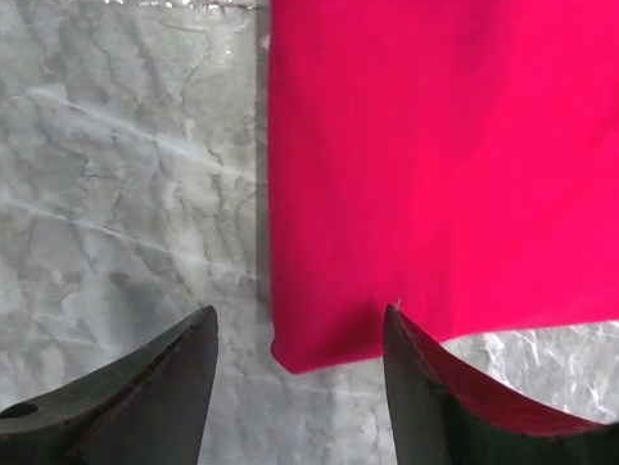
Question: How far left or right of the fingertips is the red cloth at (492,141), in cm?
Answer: Should be 6.1 centimeters to the right.

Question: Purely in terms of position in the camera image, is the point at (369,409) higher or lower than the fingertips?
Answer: In the camera image, the point at (369,409) appears lower than the fingertips.

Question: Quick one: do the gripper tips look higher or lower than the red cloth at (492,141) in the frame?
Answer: In the frame, the gripper tips appear lower than the red cloth at (492,141).

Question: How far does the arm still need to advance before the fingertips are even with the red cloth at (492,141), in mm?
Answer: Close to 49 millimeters.

